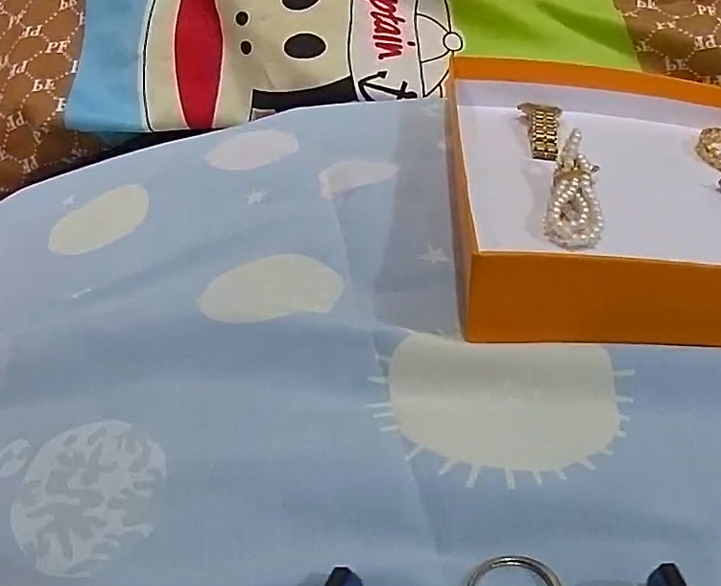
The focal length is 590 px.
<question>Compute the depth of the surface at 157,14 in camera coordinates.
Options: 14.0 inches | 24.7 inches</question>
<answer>14.0 inches</answer>
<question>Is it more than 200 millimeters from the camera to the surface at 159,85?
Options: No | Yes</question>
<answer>Yes</answer>
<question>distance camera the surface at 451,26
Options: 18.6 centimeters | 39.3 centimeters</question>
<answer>39.3 centimeters</answer>
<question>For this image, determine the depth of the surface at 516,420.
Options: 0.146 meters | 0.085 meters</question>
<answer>0.146 meters</answer>
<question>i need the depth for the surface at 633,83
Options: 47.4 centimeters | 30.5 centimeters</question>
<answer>30.5 centimeters</answer>
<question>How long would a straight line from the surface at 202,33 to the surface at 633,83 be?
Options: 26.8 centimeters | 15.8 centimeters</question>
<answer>26.8 centimeters</answer>
